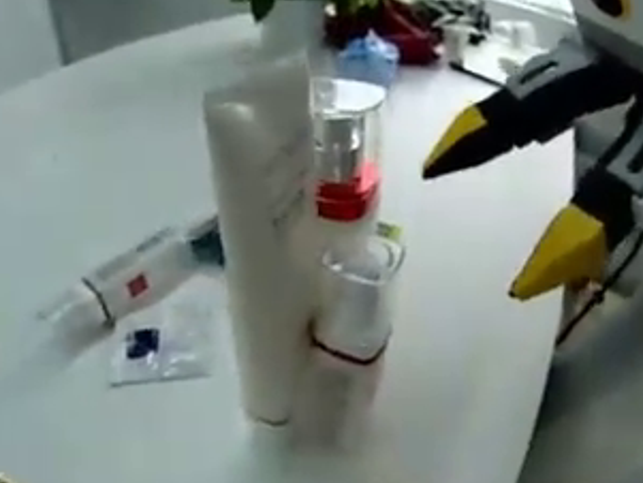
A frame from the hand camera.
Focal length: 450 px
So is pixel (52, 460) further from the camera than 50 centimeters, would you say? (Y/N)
N
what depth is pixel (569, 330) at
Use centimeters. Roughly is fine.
About 30 centimeters
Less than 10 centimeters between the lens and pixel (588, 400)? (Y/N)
N
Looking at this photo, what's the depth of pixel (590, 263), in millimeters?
About 168 millimeters
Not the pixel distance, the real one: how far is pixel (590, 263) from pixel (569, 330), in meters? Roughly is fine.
About 0.16 meters
